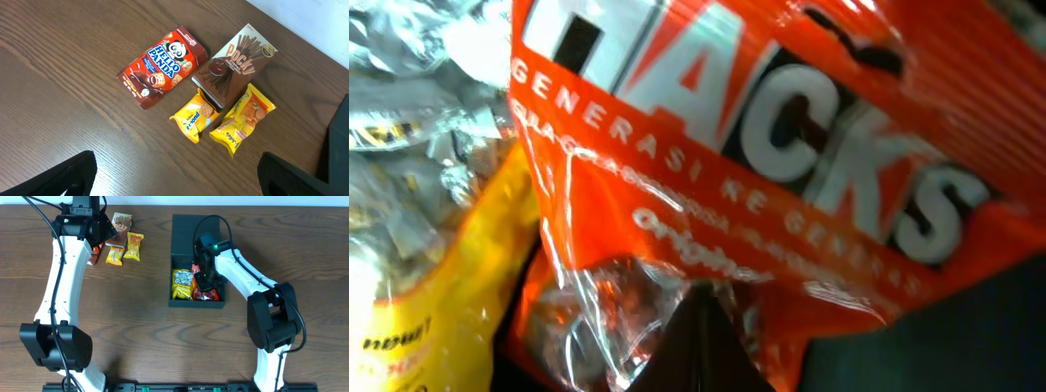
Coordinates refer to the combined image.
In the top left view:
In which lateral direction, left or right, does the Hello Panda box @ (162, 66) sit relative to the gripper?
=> left
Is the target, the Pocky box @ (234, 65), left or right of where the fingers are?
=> right
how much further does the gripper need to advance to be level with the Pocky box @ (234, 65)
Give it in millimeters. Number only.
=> 232
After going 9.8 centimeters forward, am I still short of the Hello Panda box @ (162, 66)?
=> yes
